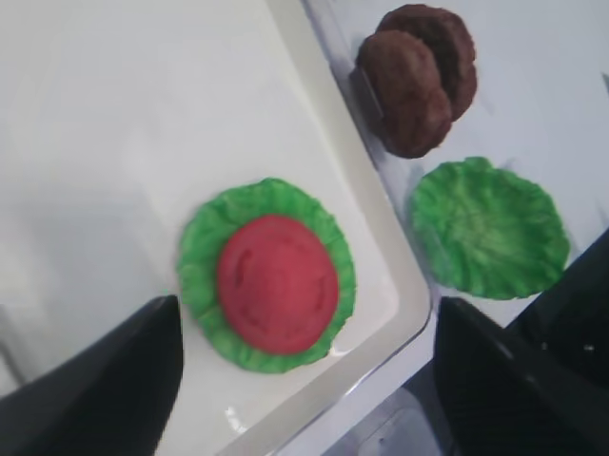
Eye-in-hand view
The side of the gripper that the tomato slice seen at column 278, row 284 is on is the left.
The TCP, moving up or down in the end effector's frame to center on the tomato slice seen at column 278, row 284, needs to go 6.2 cm down.
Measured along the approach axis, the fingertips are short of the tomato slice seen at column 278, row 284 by 11.9 cm.
